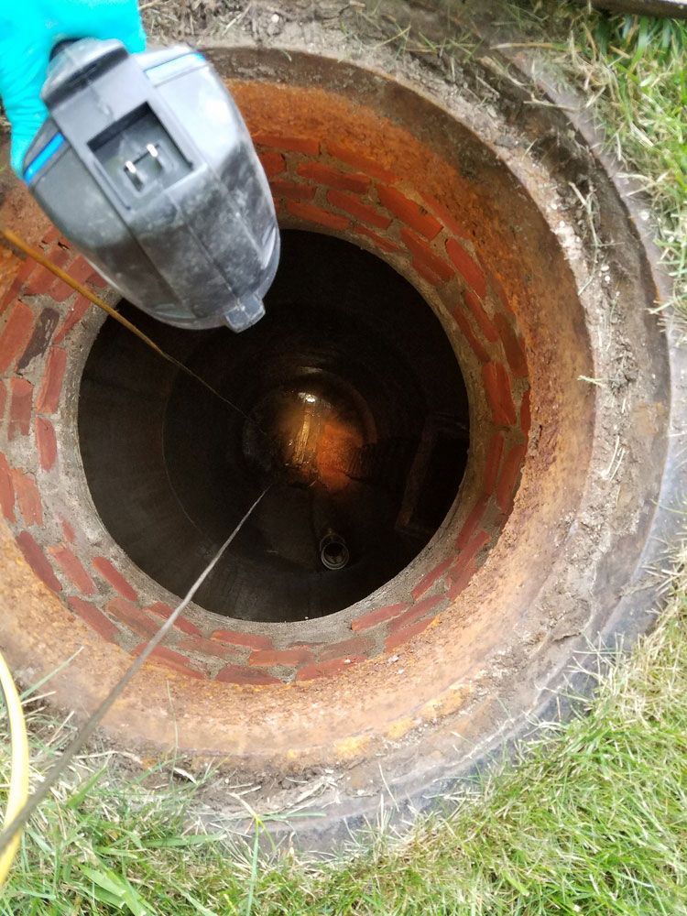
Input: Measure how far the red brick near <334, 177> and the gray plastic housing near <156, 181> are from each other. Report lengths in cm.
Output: 43.8cm.
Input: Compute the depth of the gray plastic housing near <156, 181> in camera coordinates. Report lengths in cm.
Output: 57.6cm.
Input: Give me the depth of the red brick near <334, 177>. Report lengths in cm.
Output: 97.3cm.
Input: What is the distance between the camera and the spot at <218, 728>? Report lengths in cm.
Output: 81.4cm.
